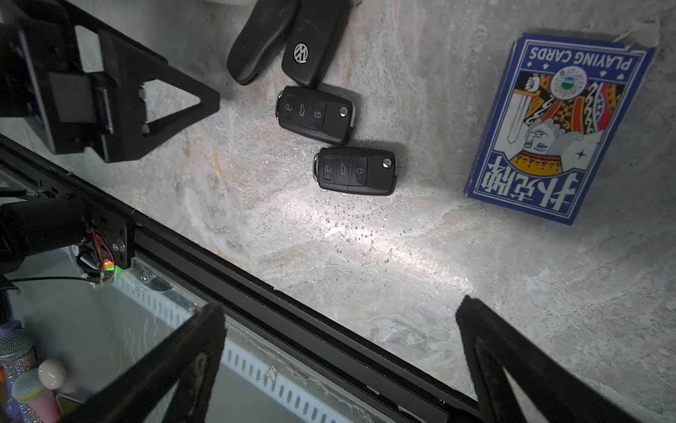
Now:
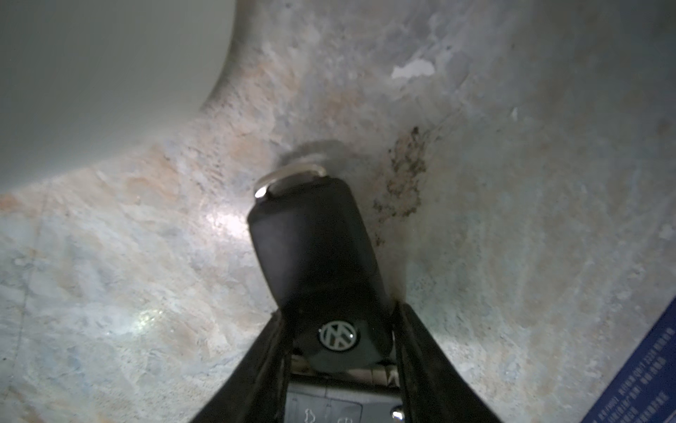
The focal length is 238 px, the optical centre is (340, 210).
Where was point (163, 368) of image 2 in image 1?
[247, 131]
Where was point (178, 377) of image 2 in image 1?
[251, 137]
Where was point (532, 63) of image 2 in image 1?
out of view
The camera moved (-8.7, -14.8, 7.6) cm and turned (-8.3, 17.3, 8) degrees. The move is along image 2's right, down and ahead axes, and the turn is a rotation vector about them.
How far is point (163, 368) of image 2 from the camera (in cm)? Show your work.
Same point in image 1: (247, 131)
Lens distortion: small, but non-square pixels can throw off triangulation
Depth ≈ 10.4 cm
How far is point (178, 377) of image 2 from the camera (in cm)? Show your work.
Same point in image 1: (251, 137)
Lens distortion: small, but non-square pixels can throw off triangulation
Depth ≈ 10.6 cm
